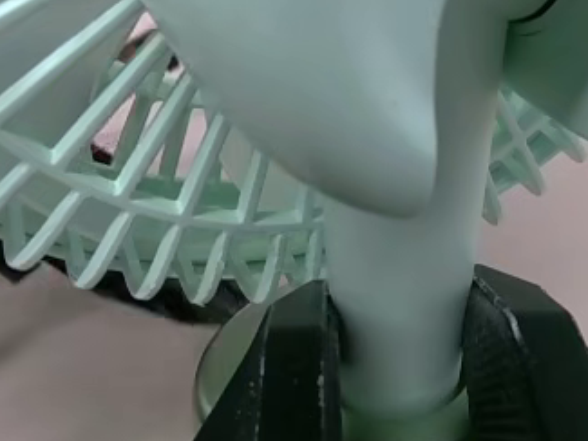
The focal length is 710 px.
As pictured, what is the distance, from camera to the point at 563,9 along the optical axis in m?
0.062

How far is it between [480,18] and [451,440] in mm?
54

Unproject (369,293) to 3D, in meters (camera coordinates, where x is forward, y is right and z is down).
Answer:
(0.081, 0.009, 0.008)

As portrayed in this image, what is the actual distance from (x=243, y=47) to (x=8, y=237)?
0.147 ft

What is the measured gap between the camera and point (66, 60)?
0.075m

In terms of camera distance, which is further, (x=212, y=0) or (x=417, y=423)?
(x=417, y=423)

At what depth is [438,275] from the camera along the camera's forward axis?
7.9 cm

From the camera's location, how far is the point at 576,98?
0.063m

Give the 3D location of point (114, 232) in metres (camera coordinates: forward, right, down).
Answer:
(0.086, -0.021, 0.001)

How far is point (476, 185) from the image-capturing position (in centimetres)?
7.5

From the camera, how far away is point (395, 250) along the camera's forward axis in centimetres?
7.6

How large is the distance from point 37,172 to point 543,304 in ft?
0.185

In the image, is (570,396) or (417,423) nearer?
(570,396)

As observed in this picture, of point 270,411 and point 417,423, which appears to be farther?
point 417,423

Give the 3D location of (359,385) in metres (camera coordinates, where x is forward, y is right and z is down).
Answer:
(0.089, 0.008, 0.021)

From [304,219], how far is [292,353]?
2.6 cm

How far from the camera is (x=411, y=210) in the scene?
0.060 m

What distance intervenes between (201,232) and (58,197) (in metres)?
0.018

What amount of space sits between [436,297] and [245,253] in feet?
0.095

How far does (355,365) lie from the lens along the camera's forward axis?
0.289 ft

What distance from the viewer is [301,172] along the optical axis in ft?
0.200
